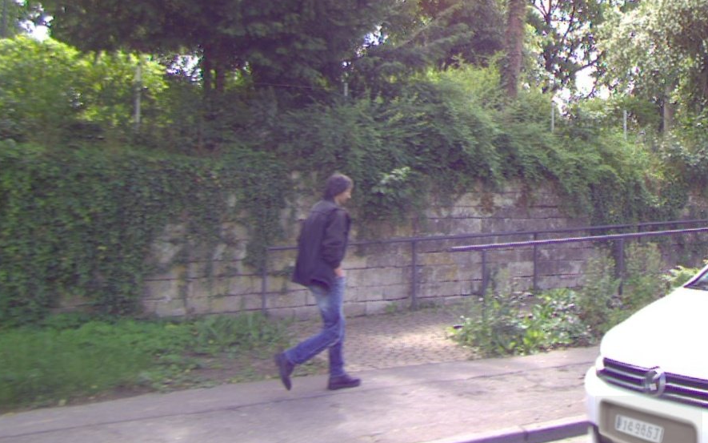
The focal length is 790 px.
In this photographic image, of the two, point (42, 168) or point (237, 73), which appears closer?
point (42, 168)

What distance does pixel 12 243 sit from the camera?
814 cm

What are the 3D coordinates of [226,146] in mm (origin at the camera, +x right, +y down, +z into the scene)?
(-1393, -811, 9126)

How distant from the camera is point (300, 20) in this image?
8912 millimetres

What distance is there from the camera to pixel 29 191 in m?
8.22

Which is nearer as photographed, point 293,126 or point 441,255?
point 293,126

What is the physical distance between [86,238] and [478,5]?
62.0 ft

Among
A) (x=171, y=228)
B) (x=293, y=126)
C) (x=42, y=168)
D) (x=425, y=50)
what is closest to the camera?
(x=42, y=168)

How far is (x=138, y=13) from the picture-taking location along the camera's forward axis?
9.20 meters

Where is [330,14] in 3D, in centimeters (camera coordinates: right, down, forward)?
(-27, -246, 976)

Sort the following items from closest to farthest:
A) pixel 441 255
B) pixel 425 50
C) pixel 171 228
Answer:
pixel 171 228 < pixel 441 255 < pixel 425 50

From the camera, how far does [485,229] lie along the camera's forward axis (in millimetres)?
8552

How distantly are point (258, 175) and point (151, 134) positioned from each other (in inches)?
47.2

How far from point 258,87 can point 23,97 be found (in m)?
3.23

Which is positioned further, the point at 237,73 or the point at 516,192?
the point at 237,73

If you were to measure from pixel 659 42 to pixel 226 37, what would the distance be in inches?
319

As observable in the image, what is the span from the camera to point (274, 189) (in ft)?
30.5

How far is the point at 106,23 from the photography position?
998cm

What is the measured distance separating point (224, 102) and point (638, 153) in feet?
21.0

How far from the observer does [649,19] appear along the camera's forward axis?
13426mm

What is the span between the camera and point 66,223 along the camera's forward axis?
327 inches

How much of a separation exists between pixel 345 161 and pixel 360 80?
132 cm

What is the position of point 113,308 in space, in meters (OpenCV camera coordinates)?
(-2.34, 0.81, 8.32)
